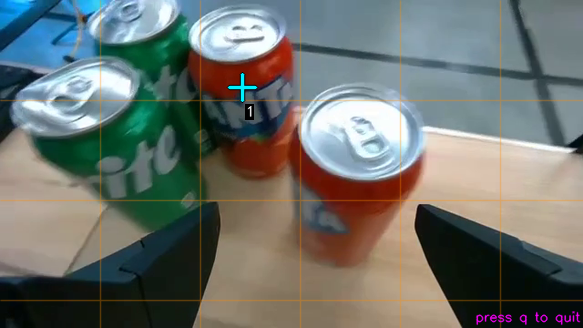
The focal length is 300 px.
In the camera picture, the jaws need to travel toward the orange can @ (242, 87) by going up.
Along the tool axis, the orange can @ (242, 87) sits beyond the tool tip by 3.0 inches.
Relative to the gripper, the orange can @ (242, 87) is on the left.
